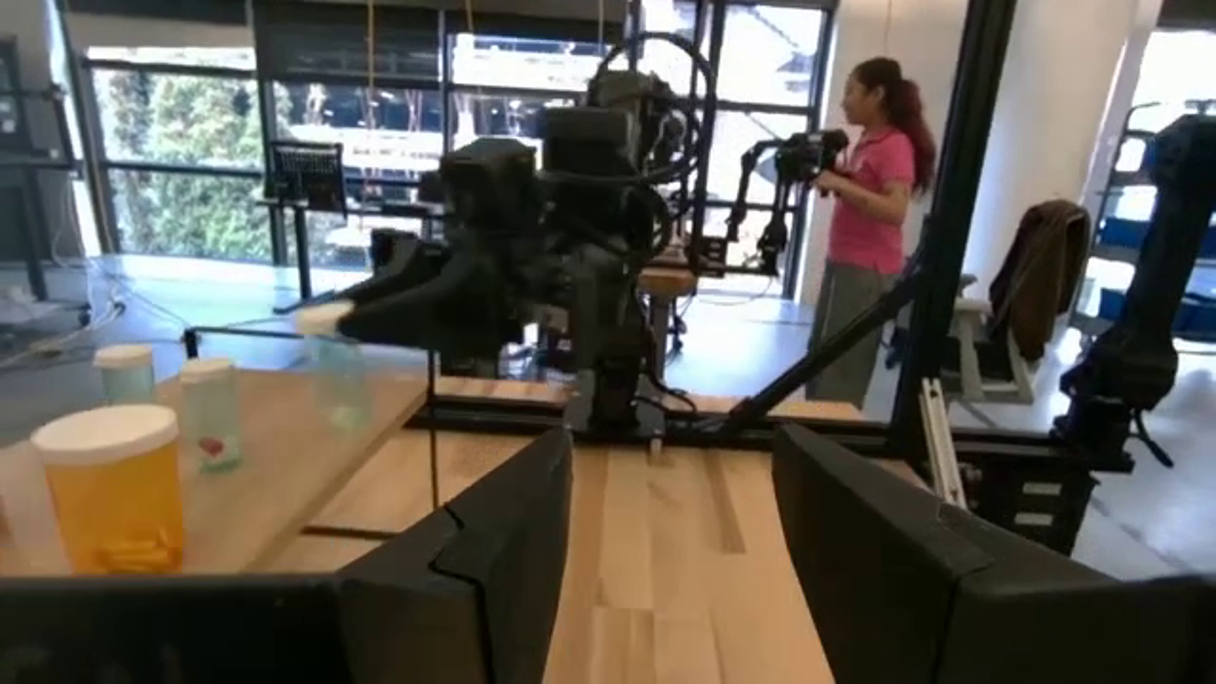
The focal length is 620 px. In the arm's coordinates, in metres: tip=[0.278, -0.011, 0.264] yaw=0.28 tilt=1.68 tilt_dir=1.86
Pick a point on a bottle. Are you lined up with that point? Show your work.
Bottle: at (209, 373)
Where the gripper would land if it went straight down: below the picture
Offset right in the picture ≈ -0.226 m
Offset up in the picture ≈ 0.215 m
Picture right, in the arm's axes = (cos(yaw), sin(yaw)) = (cos(0.28), sin(0.28)) = (0.961, 0.276)
Picture up, in the arm's axes = (-sin(yaw), cos(yaw)) = (-0.276, 0.961)
Move = offset right × picture right + offset up × picture up = -0.226 × (0.961, 0.276) + 0.215 × (-0.276, 0.961) = (-0.277, 0.144) m
Goal = tip + move = (0.278, -0.011) + (-0.277, 0.144) = (0.001, 0.133) m
Length of the move = √((-0.277)² + 0.144²) = 0.312 m
Lined up (within 0.02 m)? 0.312 ≥ 0.02, so no
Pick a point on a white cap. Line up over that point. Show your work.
White cap: at (99, 436)
Where the gripper would land if it went straight down: below the picture
Offset right in the picture ≈ -0.207 m
Offset up in the picture ≈ 0.119 m
Picture right, in the arm's axes = (cos(yaw), sin(yaw)) = (cos(0.28), sin(0.28)) = (0.961, 0.276)
Picture up, in the arm's axes = (-sin(yaw), cos(yaw)) = (-0.276, 0.961)
Move = offset right × picture right + offset up × picture up = -0.207 × (0.961, 0.276) + 0.119 × (-0.276, 0.961) = (-0.232, 0.057) m
Goal = tip + move = (0.278, -0.011) + (-0.232, 0.057) = (0.046, 0.046) m
Length of the move = √((-0.232)² + 0.057²) = 0.239 m
Lined up to begin with (within 0.02 m)? 0.239 ≥ 0.02, so no
